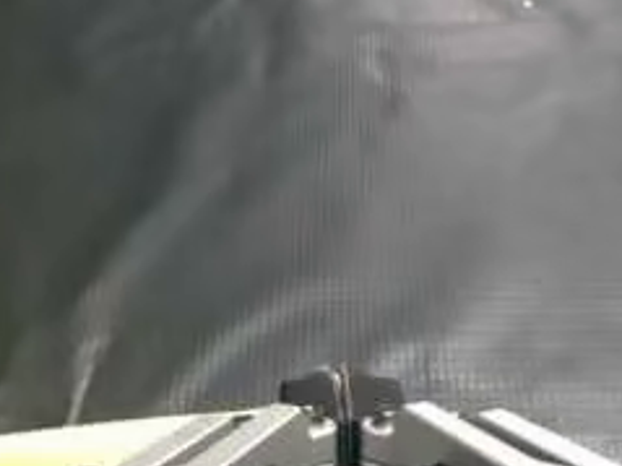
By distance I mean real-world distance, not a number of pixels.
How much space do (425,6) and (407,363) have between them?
0.662 feet

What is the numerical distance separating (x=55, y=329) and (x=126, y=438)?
5.1 centimetres

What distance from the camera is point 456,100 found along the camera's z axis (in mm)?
343

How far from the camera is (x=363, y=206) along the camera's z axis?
0.997 ft

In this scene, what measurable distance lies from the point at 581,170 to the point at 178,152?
0.152m

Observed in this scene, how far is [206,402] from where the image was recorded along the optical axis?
249mm

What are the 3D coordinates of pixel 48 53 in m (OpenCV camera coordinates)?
(-0.123, -0.084, 0.393)

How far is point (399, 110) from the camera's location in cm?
34.0

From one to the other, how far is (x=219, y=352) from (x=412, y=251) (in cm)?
7.2

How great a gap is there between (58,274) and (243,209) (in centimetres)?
6.8

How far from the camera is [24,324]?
10.93 inches

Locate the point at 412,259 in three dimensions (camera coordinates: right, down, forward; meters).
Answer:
(0.033, 0.008, 0.284)

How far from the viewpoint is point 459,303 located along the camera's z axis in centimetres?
27.0

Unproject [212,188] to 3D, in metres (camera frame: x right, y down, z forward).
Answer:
(-0.037, -0.017, 0.317)

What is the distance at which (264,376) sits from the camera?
255 millimetres

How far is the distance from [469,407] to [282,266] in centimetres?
7.9

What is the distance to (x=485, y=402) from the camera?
24.4cm

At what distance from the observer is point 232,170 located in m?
0.324
